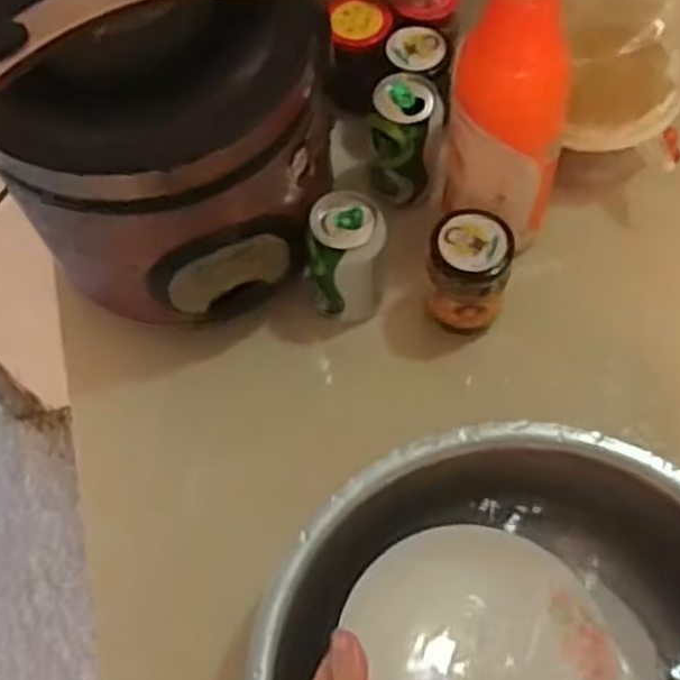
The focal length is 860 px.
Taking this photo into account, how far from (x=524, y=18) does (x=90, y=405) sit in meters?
0.449

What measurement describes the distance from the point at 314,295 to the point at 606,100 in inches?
11.23

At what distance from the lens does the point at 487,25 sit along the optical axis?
1.924 feet

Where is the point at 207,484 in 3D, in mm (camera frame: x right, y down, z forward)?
(-105, 114, 686)

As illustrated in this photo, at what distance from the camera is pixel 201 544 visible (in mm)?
661

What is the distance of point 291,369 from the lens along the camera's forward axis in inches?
37.37

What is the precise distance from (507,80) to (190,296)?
11.13 inches

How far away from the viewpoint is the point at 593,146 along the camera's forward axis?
738 mm

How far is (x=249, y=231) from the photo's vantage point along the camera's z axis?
2.145 ft

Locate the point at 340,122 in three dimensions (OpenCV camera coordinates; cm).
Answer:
(0.1, -20.7, 82.2)

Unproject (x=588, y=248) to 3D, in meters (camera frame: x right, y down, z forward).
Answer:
(0.226, -0.083, 0.779)

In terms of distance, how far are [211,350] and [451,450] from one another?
24.7cm

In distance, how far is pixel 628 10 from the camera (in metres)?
0.703

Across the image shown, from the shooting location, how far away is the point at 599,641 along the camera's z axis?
533 mm

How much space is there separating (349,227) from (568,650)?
333 mm

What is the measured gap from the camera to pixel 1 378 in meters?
1.226

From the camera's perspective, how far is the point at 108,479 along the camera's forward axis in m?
0.705
